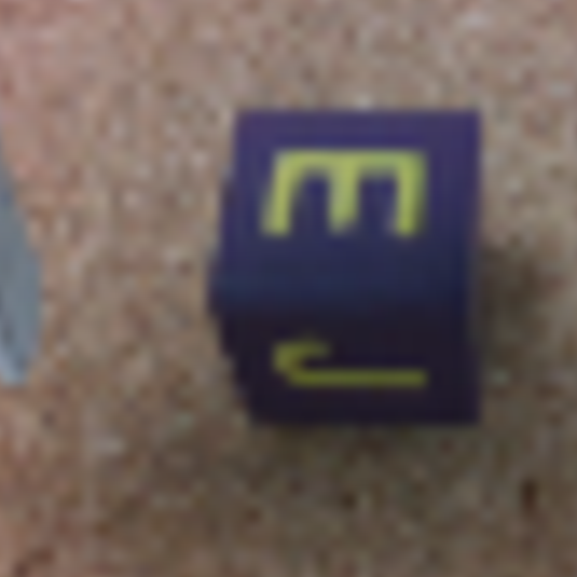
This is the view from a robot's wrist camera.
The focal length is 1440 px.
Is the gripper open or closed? I can't tell, because not enough of the gripper is clearly in view.
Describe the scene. A dark purple block with yellow markings, including one like a letter E on its side, sits on a speckled brown surface. Part of a smooth grey object shows at the left edge. The picture is quite blurry.
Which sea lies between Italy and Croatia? The Adriatic Sea lies between Italy and Croatia.
From where this photo was taken, how far away is the purple block located at (350, 281)? About 18.3 centimetres
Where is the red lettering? The lettering is yellow, not red, and it's on the dark purple block.
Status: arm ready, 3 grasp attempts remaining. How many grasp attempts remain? 3 attempts
